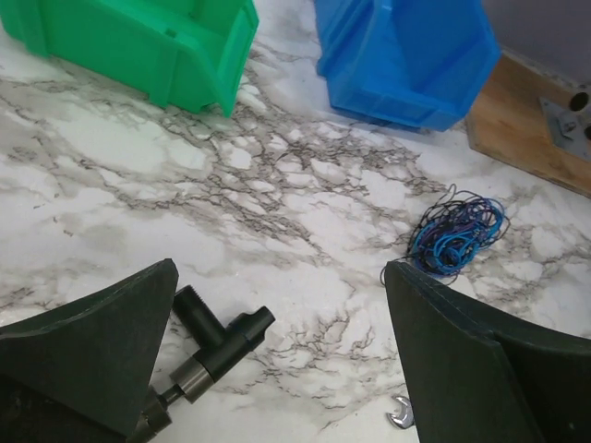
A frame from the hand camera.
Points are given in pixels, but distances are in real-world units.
<question>If I drew a straight line from pixel [375, 317] to pixel [241, 393], how long would it be? Tell me briefly.</question>
<answer>Somewhere around 0.134 metres.</answer>
<question>Could you estimate how far pixel [390, 50] is from the camera? Tell me briefly.</question>
<answer>Roughly 0.472 metres.</answer>
<question>So how far is pixel [390, 50] from pixel [327, 400]? Answer in a sentence.</question>
<answer>That's roughly 0.426 metres.</answer>
<question>If you measured straight from pixel [531, 108] to pixel [378, 77] with a ruler, what would you get? Tell me briefly.</question>
<answer>Roughly 0.302 metres in a straight line.</answer>
<question>What is the range offset of pixel [378, 77] behind pixel [327, 400]? Tell me briefly.</question>
<answer>Looks like 0.163 metres.</answer>
<question>i need the depth for pixel [531, 108]
Tell me briefly.</question>
<answer>Around 0.569 metres.</answer>
